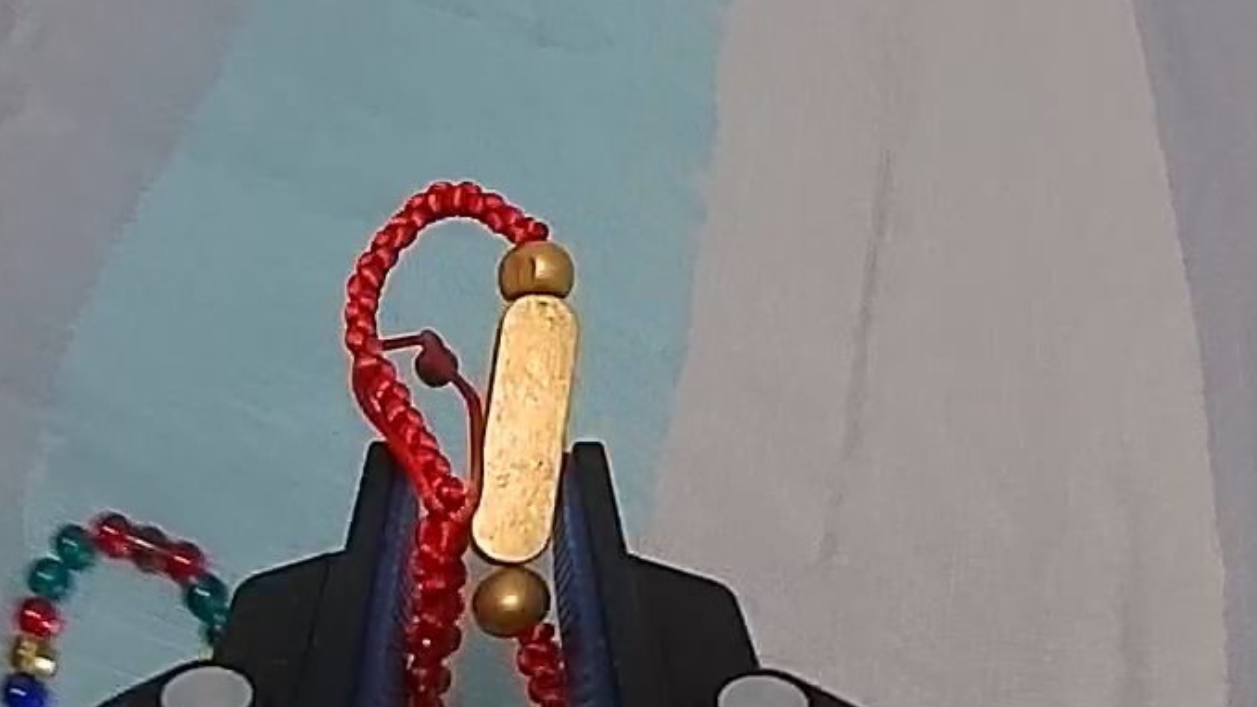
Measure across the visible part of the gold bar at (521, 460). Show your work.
Actual span ≈ 2.9 cm
Opposite edges: (508, 565), (542, 295)
Span in pixels = √((542 - 508)² + (565 - 295)²) = 272 px
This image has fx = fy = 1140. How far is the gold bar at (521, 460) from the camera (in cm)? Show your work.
Distance = focal length × actual span / span in pixels = 1140 × 2.9 / 272 = 12.2 cm
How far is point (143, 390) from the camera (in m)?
0.267
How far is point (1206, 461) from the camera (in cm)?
25.1
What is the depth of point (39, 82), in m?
0.331
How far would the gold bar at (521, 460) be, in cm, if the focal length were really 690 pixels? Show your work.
Distance = focal length × actual span / span in pixels = 690 × 2.9 / 272 = 7.4 cm
